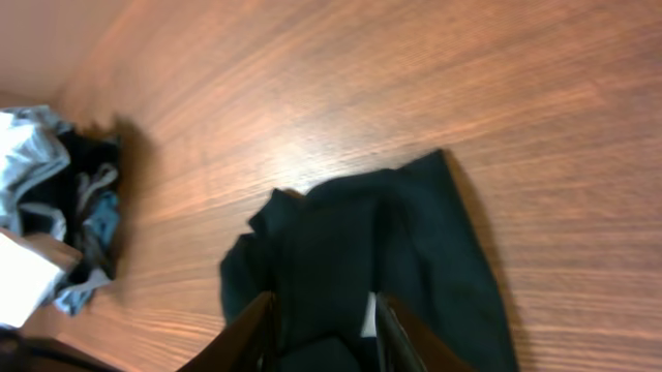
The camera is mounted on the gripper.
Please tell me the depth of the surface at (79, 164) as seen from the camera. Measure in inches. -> Approximately 18.8 inches.
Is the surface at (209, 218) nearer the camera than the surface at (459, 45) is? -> No.
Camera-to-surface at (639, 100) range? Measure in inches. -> Approximately 6.7 inches.
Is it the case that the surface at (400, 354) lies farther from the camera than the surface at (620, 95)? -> No.
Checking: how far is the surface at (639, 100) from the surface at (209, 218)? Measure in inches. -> Approximately 14.7 inches.
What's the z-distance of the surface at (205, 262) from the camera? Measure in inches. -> Approximately 15.1 inches.
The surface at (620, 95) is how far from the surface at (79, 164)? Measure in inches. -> Approximately 23.4 inches.
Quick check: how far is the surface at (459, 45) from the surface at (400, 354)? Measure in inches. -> Approximately 8.5 inches.
